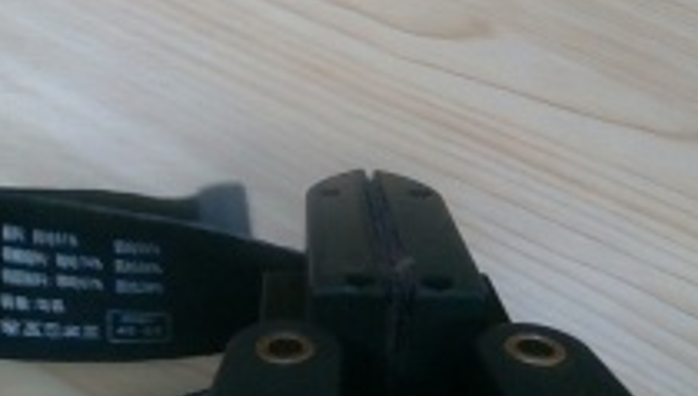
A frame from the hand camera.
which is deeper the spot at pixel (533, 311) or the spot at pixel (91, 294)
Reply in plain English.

That's the spot at pixel (533, 311).

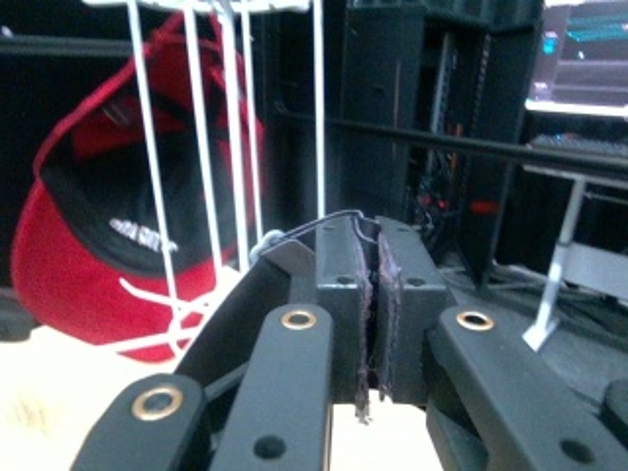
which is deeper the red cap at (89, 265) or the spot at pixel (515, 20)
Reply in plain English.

That's the spot at pixel (515, 20).

